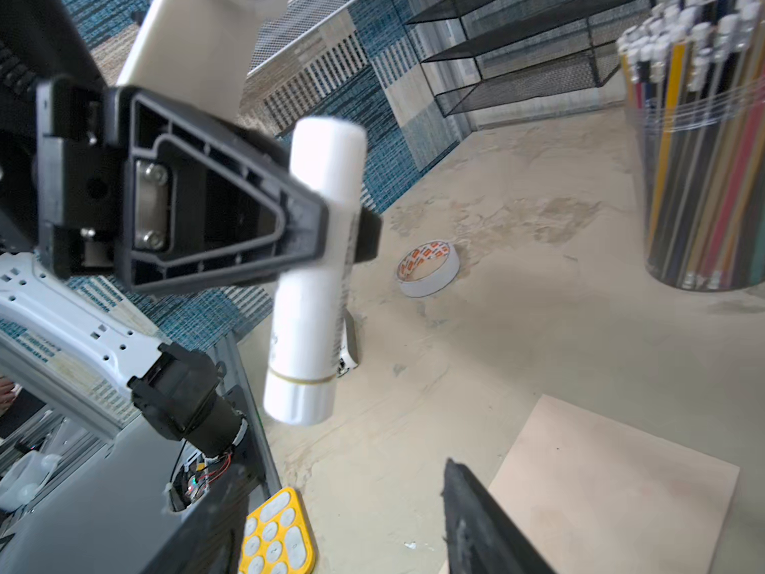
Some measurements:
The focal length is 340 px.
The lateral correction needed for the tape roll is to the right.
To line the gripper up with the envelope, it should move 17.3cm right and 11.5cm down.
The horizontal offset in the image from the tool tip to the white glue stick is 0.9cm left.
